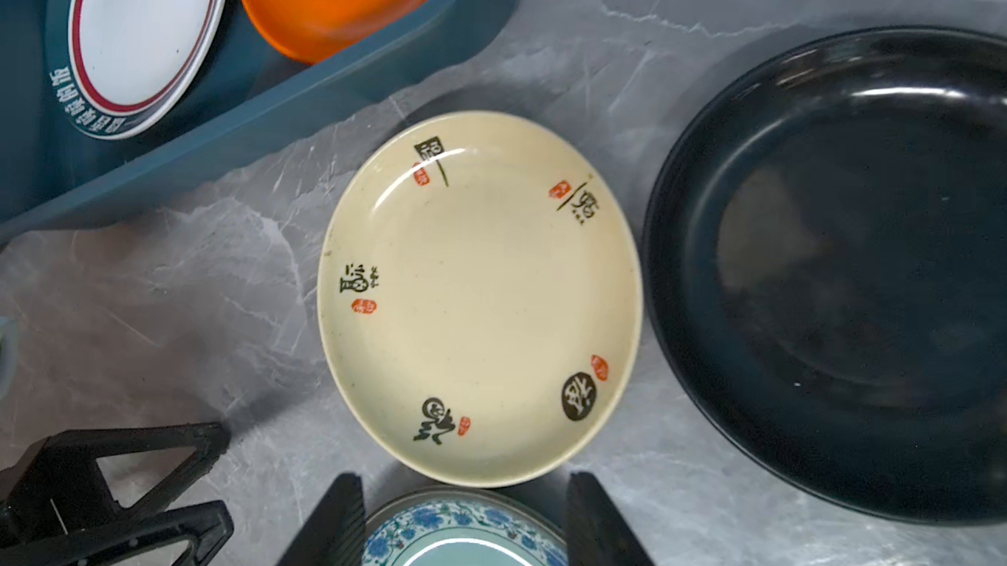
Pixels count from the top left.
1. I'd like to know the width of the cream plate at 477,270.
6.0 inches
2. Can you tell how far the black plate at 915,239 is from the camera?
6.6 inches
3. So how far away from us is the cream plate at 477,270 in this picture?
9.3 inches
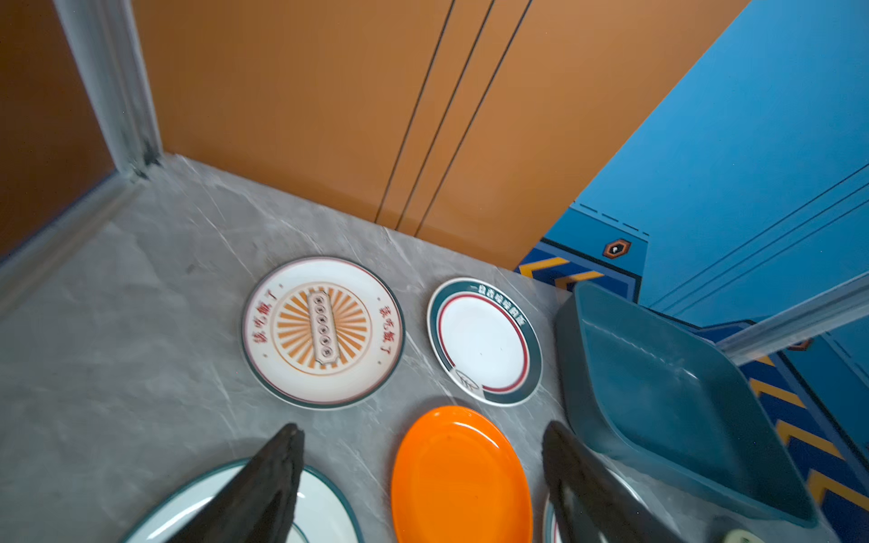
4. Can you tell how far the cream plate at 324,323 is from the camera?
14.2 inches
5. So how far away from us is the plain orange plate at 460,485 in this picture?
12.5 inches
